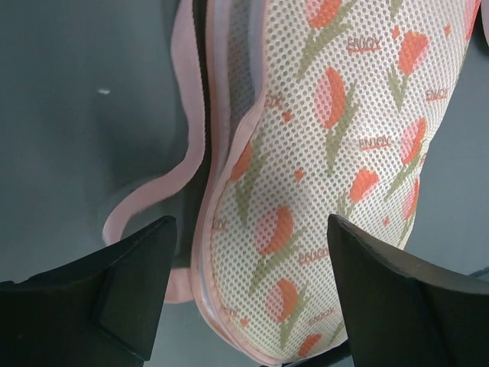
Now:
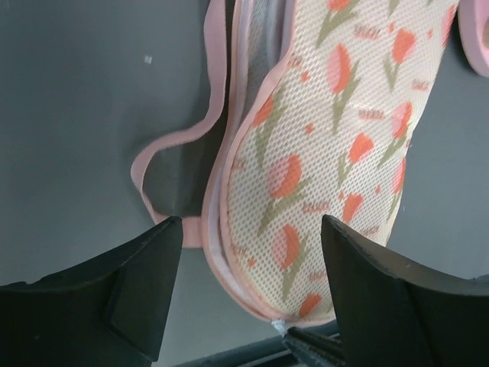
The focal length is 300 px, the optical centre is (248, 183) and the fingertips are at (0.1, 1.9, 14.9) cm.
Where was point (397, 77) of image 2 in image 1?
[407, 91]
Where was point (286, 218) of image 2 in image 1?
[280, 273]
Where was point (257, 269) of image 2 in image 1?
[251, 327]
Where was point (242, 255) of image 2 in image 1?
[234, 316]
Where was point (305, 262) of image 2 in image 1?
[304, 311]
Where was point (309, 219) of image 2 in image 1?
[307, 269]
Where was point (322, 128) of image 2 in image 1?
[314, 171]
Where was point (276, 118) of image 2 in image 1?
[257, 168]
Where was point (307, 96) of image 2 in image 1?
[293, 138]
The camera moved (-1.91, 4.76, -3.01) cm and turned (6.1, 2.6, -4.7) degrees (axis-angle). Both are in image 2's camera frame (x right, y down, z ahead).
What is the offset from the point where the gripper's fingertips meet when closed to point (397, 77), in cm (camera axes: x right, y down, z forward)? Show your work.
Same point in image 1: (407, 91)
Lens distortion: small
With the camera's turn undone = (407, 91) rotated by (-6.1, -2.6, 4.7) degrees = (392, 139)
Disparity in y = 139 - 77 = 62 px
Pixels from centre = 139 - 183 = -44 px
Depth = (focal length * move down - pixels from centre * move ahead) / disparity = (300 * 4.76 - (-44) * (-3.01)) / 62 = (1428 - 132.44) / 62 = 1295.56 / 62 = 20.9 cm
Right of the camera ≈ 10.5 cm
Down from the camera ≈ -7.5 cm
Offset = (right, down, depth) - fingertips = (10.5, -7.5, 20.9) - (0.1, 1.9, 14.9) = (10.4, -9.4, 6.0) cm
If I closed now, would that point be between the fingertips? no
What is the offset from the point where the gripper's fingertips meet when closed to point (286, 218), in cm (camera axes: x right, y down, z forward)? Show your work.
Same point in image 1: (280, 273)
Lens distortion: small
With the camera's turn undone = (280, 273) rotated by (-6.1, -2.6, 4.7) degrees = (258, 311)
Disparity in y = 311 - 218 = 93 px
Pixels from centre = 311 - 183 = 128 px
Depth = (focal length * move down - pixels from centre * move ahead) / disparity = (300 * 4.76 - 128 * (-3.01)) / 93 = (1428 - (-385.28)) / 93 = 1813.28 / 93 = 19.5 cm
Right of the camera = (x - centre x) * depth / focal length = (286 - 248) * 19.5 / 300 = 2.5 cm
Down from the camera = (y - centre y) * depth / focal length = (218 - 183) * 19.5 / 300 = 2.3 cm
Offset = (right, down, depth) - fingertips = (2.5, 2.3, 19.5) - (0.1, 1.9, 14.9) = (2.4, 0.4, 4.6) cm
If I closed now, would that point be between the fingertips? no
